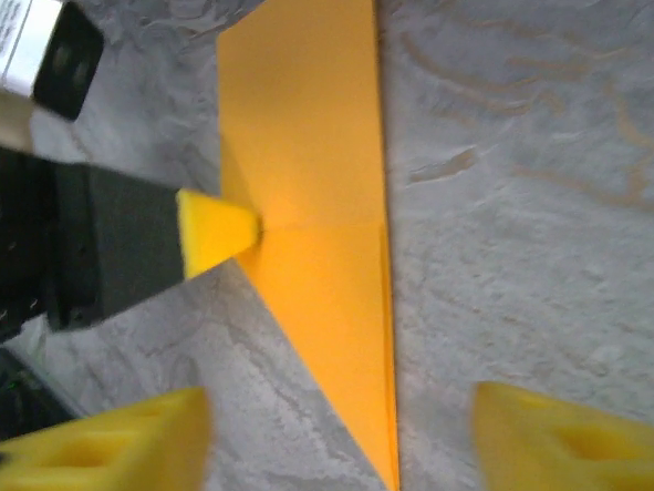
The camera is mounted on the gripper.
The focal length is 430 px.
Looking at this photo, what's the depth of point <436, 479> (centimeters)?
It's 14.3 centimeters away.
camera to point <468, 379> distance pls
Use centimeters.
I'd estimate 13.5 centimeters.
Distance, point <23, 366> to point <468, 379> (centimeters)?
I'd say 44.7 centimeters.
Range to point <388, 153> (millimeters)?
It's roughly 153 millimeters from the lens.
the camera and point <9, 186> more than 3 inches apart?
yes
